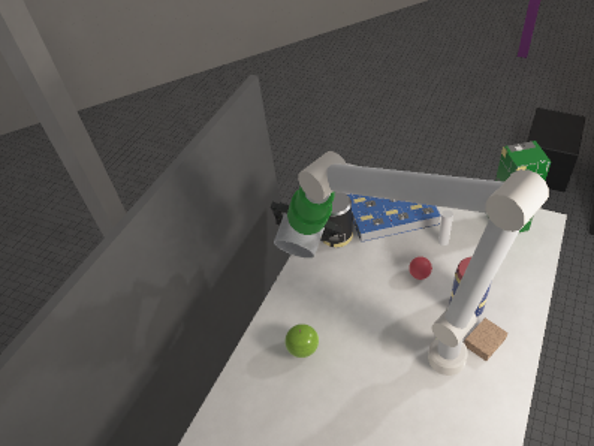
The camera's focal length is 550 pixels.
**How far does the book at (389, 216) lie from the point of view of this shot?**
about 49.0 in

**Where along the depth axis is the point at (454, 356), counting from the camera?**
about 37.9 in

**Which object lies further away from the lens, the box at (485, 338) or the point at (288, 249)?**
the point at (288, 249)

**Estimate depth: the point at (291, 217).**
about 39.3 in

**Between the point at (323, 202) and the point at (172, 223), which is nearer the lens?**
the point at (323, 202)

